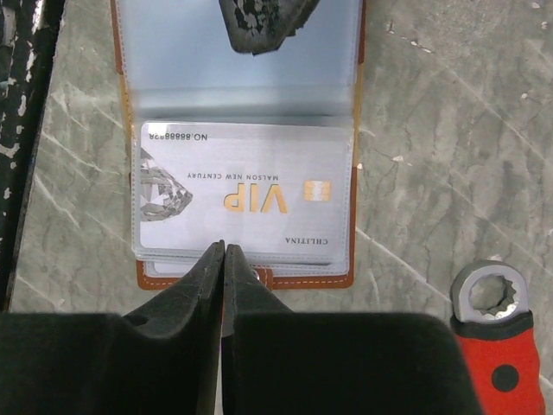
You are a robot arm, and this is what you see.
Want to know: the red wrench or the brown card holder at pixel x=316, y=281, nearer the gripper tips? brown card holder
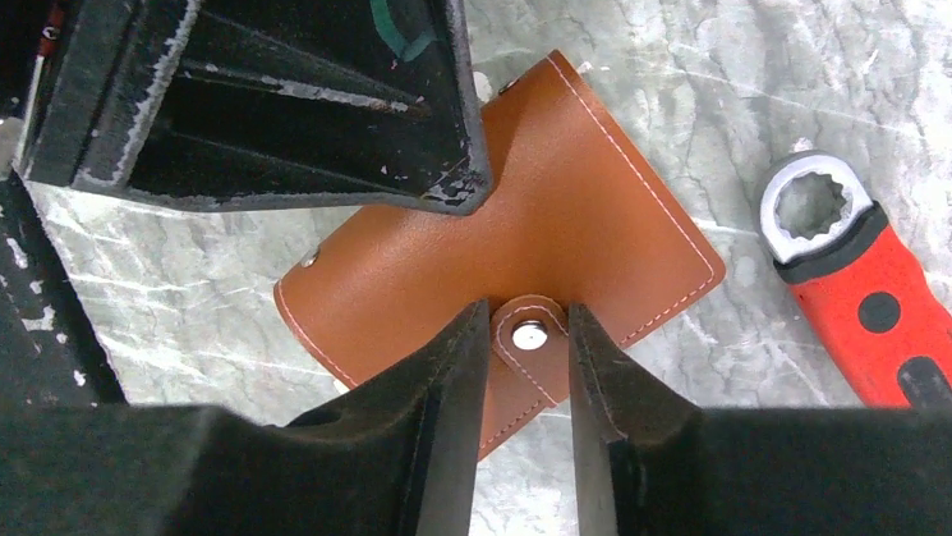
Want to know: the red-handled wrench or the brown wallet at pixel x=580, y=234, nearer the gripper tips? brown wallet
